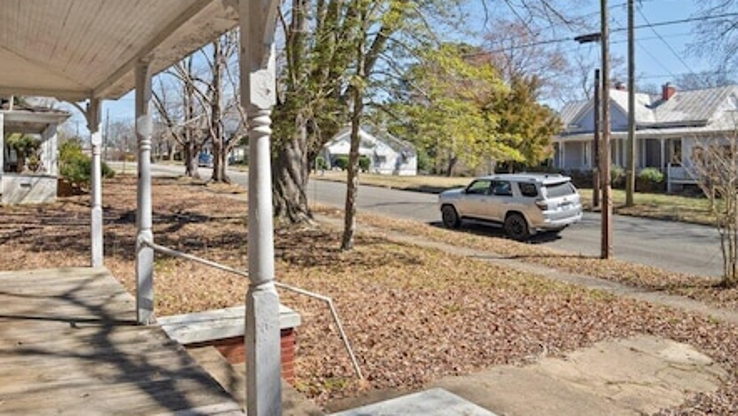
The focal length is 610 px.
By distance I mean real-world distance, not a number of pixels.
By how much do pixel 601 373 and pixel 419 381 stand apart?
1.61 meters

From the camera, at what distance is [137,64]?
4.84 m

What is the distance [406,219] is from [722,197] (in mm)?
8932

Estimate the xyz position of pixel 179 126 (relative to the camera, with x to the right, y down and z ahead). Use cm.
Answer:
(-951, -410, 2993)

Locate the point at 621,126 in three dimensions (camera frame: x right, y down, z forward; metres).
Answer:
(13.45, -4.40, 33.23)

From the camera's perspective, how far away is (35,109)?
19693mm

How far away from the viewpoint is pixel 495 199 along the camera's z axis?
14.6m

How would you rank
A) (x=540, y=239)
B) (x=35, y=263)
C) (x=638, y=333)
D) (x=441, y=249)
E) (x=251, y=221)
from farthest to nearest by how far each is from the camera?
(x=540, y=239)
(x=441, y=249)
(x=35, y=263)
(x=638, y=333)
(x=251, y=221)

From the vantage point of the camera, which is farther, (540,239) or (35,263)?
(540,239)

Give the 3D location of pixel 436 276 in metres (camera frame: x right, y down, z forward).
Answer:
(0.99, 1.01, 9.22)

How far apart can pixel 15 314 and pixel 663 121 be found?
106ft

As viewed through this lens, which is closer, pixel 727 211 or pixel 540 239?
pixel 727 211

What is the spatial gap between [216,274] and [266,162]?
20.2ft

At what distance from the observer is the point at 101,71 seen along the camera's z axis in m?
6.09

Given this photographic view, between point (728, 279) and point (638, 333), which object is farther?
point (728, 279)

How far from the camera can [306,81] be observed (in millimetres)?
9543

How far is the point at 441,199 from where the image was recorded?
16.0 meters

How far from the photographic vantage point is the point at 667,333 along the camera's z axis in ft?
22.3

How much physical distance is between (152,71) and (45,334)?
7.38ft

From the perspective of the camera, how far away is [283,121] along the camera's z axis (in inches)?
395

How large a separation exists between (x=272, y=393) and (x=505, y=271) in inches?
293

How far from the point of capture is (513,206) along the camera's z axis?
14094mm

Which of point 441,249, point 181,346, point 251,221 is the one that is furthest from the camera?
point 441,249
